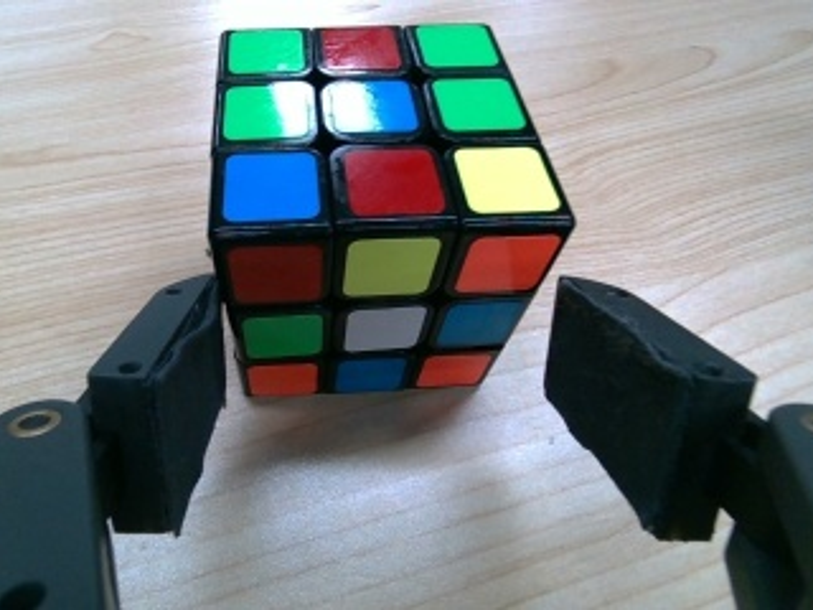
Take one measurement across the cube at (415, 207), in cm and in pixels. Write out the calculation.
True span ≈ 4.7 cm
Edge pixels: (208, 214), (566, 203)
Span in the image = sqrt((566 - 208)^2 + (214 - 203)^2) = 358 px
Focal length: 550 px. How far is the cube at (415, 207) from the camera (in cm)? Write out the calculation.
Depth = focal length * true span / span in the image = 550 * 4.7 / 358 = 7.2 cm
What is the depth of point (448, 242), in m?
0.073
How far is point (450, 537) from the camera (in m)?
0.111
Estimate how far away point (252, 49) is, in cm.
9.0
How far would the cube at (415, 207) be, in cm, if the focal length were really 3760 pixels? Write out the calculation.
Depth = focal length * true span / span in the image = 3760 * 4.7 / 358 = 49.4 cm
